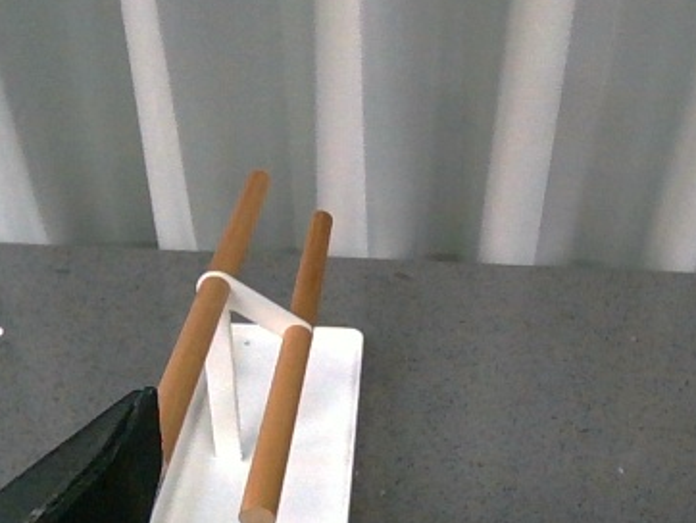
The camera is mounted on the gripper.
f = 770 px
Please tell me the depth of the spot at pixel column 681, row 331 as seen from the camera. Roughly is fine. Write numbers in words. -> Sixty centimetres.
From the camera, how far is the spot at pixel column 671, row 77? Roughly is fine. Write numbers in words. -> Sixty-one centimetres.
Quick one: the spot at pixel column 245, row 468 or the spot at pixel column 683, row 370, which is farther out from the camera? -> The spot at pixel column 683, row 370.
